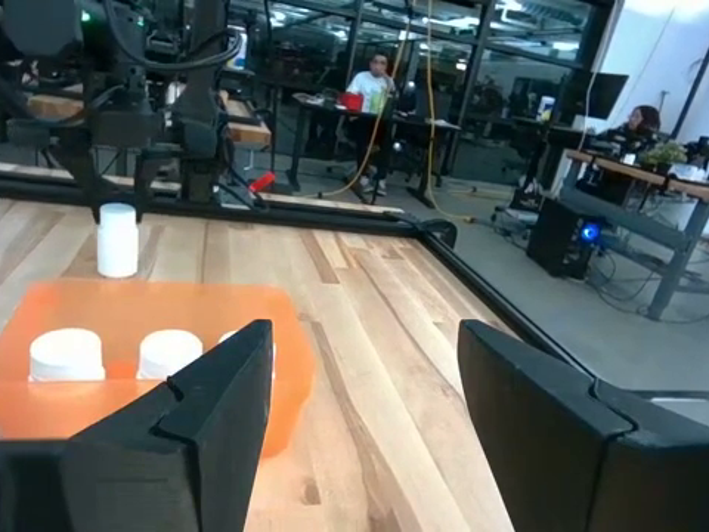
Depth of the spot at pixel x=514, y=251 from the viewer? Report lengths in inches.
About 155.5 in
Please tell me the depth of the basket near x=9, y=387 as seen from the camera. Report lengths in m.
About 0.234 m
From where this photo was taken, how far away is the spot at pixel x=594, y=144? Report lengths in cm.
About 358.2 cm
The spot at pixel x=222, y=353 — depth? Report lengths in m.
About 0.086 m
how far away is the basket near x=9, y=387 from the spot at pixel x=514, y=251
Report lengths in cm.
About 399.8 cm
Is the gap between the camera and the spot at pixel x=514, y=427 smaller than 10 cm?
Yes
